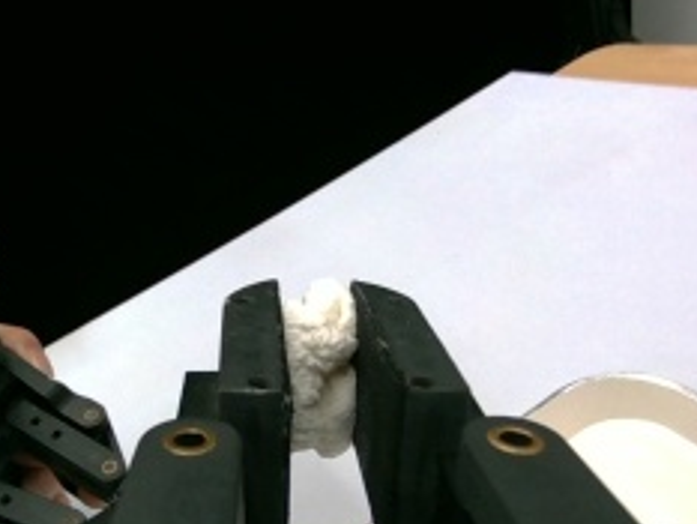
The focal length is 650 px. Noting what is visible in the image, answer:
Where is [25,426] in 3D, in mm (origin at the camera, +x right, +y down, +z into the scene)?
(-107, 55, 201)

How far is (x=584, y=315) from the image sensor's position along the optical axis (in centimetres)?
32.1

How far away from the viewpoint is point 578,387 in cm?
26.0

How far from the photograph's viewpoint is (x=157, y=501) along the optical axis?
58 mm

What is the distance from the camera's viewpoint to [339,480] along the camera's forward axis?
283 mm

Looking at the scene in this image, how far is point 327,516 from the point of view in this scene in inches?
10.57

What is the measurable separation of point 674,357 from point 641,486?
6.8cm

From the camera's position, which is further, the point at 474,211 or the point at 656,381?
the point at 474,211

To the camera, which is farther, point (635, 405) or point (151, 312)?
point (151, 312)

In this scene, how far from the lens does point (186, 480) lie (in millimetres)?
61

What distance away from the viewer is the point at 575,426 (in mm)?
261

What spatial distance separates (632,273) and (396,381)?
283mm

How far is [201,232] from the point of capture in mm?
1212

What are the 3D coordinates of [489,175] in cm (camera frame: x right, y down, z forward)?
(9.4, -5.9, 47.0)

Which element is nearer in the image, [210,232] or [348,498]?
[348,498]

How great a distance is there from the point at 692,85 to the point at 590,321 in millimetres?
273

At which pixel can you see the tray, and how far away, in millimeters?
(674, 393), 243 millimeters

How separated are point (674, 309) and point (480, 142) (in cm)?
24.9
